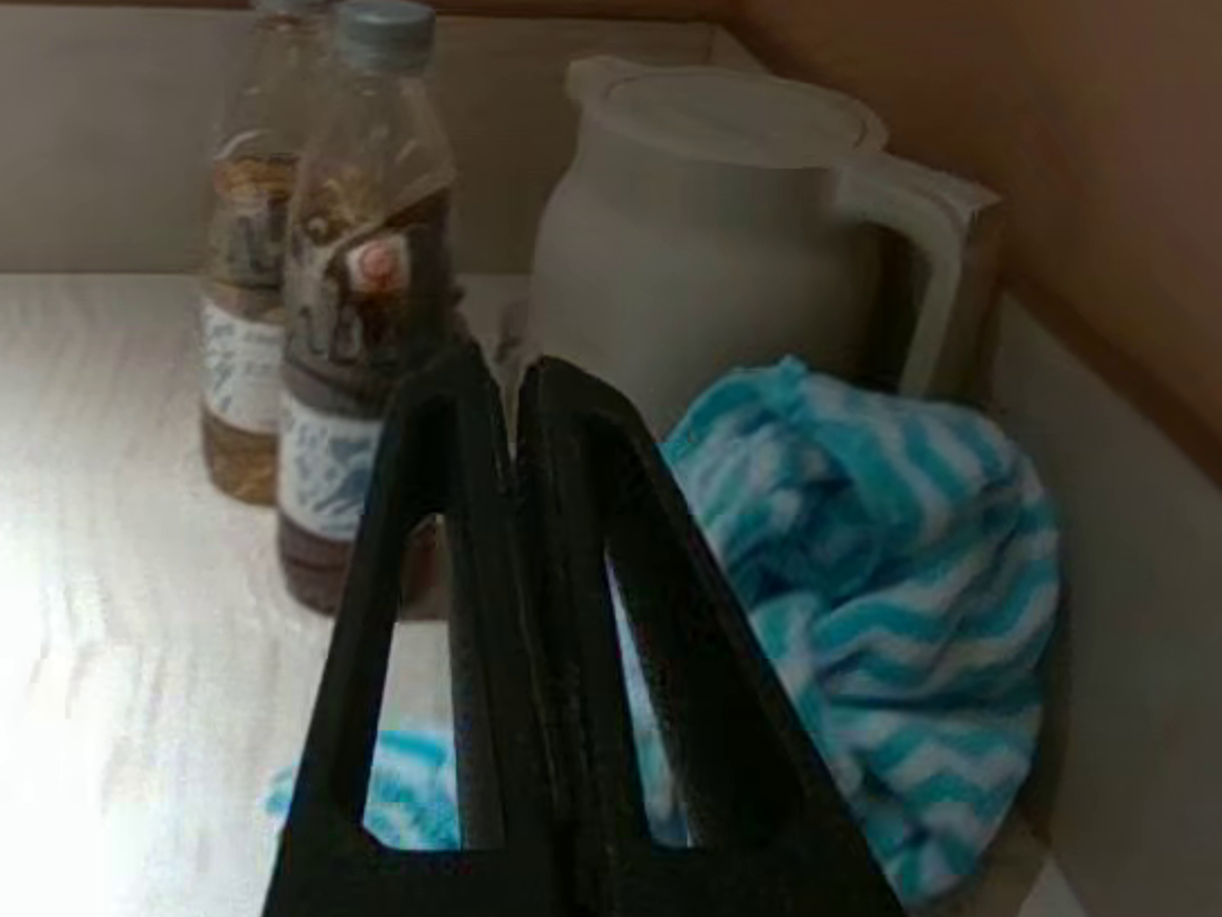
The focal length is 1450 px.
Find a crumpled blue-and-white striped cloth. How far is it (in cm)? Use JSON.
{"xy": [872, 594], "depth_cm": 46.1}
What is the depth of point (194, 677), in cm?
55.1
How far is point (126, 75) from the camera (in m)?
0.765
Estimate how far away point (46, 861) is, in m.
0.472
